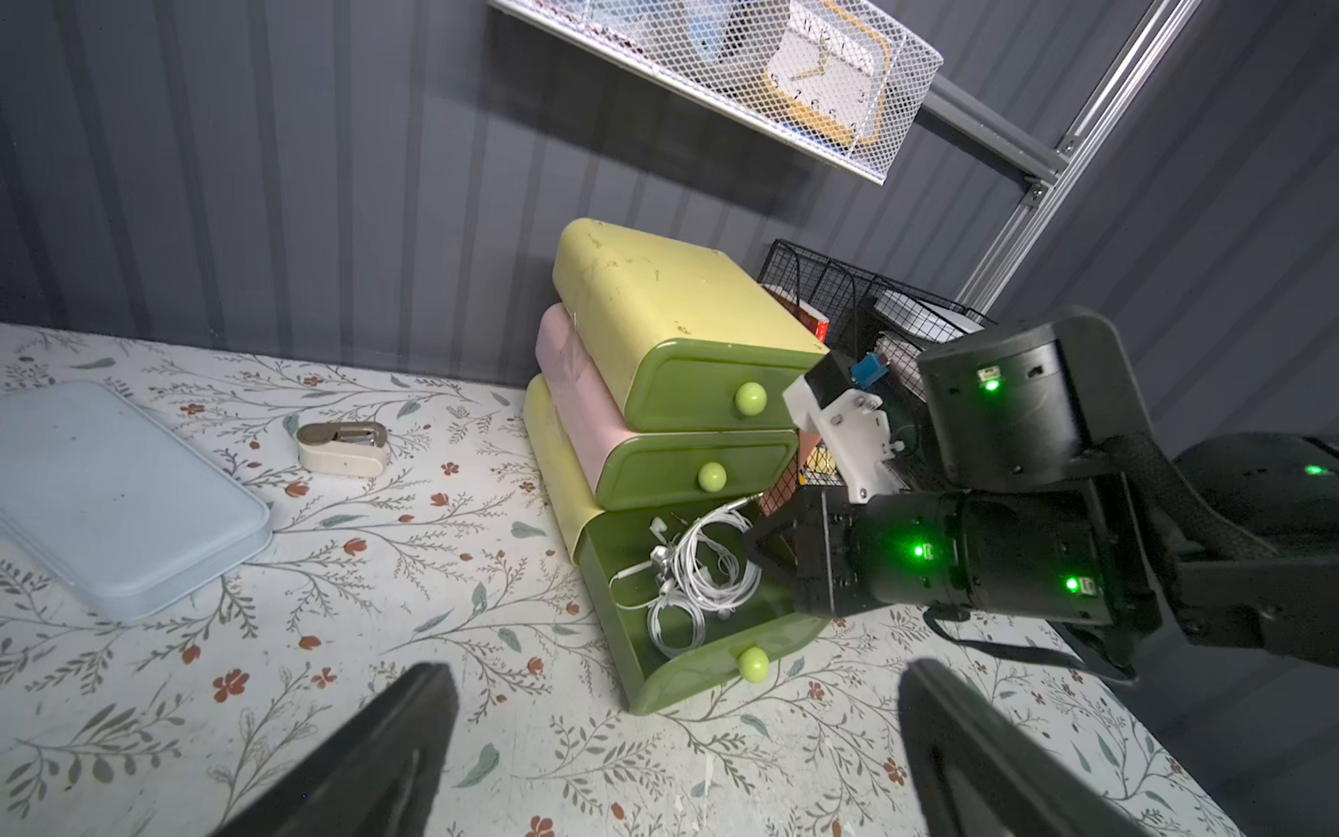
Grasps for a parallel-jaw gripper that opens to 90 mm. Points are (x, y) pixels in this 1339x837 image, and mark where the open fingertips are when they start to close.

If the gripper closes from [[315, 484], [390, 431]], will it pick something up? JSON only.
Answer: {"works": true}

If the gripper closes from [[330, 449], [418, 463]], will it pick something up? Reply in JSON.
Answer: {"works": false, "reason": "finger_hits_object"}

